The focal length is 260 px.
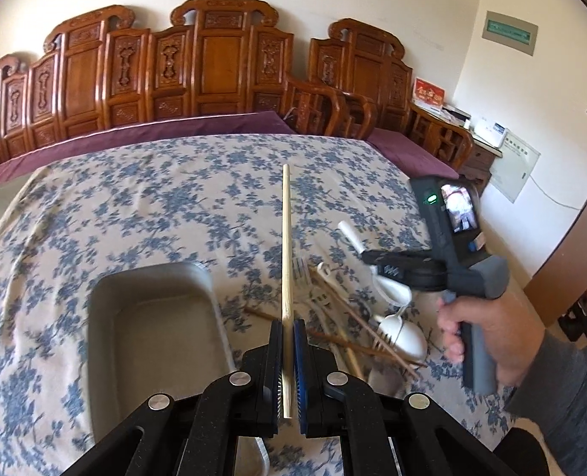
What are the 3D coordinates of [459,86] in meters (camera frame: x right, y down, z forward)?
(1.295, -1.230, 1.494)

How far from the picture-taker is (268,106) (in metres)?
1.208

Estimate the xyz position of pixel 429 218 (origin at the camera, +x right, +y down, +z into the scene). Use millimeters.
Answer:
(117, -19, 206)

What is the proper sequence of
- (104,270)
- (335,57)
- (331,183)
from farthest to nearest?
(335,57) > (331,183) > (104,270)

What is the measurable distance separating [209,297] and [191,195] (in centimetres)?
21.4

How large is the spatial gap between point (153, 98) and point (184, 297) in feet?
3.802

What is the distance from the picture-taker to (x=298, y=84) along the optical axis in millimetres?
1025

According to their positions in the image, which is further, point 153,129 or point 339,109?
point 153,129

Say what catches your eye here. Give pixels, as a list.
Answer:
- floor [520, 290]
- light wooden chopstick [286, 245]

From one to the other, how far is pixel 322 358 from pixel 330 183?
45.8 centimetres

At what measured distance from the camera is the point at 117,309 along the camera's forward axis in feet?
0.731

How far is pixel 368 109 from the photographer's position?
82.0 cm

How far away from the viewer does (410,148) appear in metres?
1.183

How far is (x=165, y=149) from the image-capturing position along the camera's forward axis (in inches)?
21.16

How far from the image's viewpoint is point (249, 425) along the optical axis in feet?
0.191

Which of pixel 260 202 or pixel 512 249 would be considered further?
pixel 512 249

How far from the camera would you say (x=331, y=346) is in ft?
0.828

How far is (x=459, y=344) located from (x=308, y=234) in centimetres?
25.2
